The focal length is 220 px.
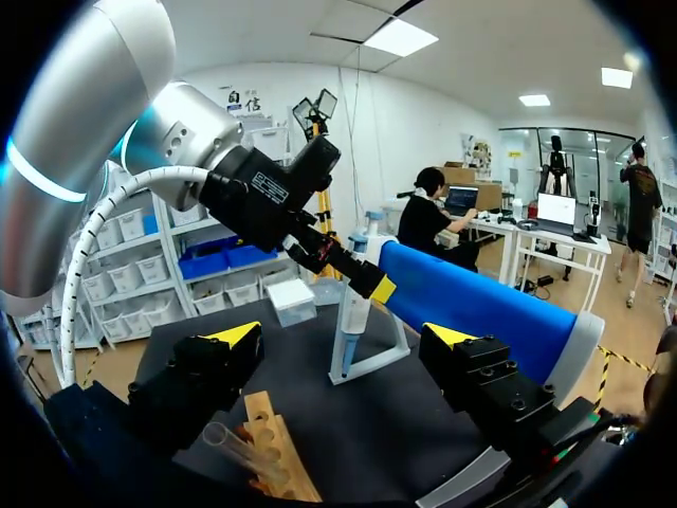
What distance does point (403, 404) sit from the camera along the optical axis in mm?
286

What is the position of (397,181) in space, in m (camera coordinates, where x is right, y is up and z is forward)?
(0.737, 0.890, 2.885)

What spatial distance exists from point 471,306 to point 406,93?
355.2 cm

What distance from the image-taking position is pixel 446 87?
8.921ft

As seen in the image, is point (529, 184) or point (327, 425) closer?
point (327, 425)

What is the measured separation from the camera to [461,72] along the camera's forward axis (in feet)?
6.951

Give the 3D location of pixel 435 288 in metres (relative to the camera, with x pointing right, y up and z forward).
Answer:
(0.076, -0.034, 0.170)

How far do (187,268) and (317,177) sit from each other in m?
1.780

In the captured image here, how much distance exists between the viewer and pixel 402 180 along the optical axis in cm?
292.7

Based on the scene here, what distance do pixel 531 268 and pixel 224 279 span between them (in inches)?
137.19

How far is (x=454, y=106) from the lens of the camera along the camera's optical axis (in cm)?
316.5

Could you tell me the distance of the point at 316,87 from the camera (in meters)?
2.118

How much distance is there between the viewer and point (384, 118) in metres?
2.601

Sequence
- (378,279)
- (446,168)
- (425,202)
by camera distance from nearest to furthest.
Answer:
(378,279) → (425,202) → (446,168)

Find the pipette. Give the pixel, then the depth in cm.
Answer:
(354, 305), 24.5 cm

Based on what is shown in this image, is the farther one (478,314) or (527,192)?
(527,192)

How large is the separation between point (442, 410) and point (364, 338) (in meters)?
0.246

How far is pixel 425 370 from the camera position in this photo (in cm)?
34.7

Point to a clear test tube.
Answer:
(224, 436)
